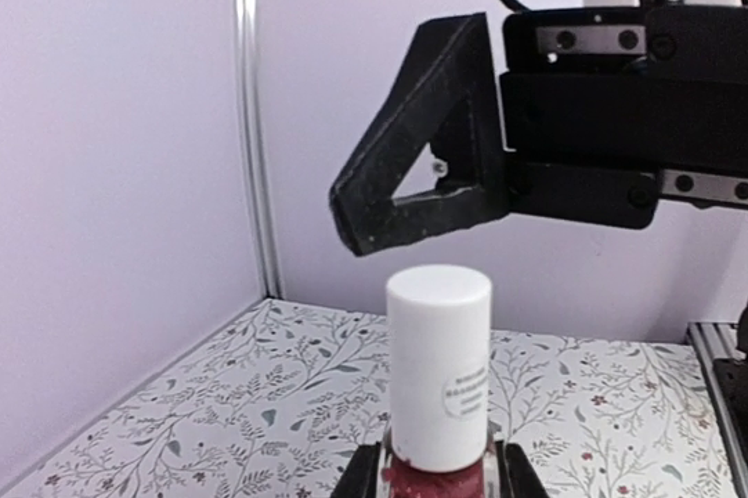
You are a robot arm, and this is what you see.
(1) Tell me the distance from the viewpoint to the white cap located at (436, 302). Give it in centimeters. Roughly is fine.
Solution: 6
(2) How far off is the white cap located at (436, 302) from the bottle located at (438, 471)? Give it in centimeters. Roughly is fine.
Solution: 3
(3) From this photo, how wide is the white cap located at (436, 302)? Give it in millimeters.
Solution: 14
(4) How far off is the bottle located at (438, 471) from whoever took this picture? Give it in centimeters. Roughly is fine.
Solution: 7
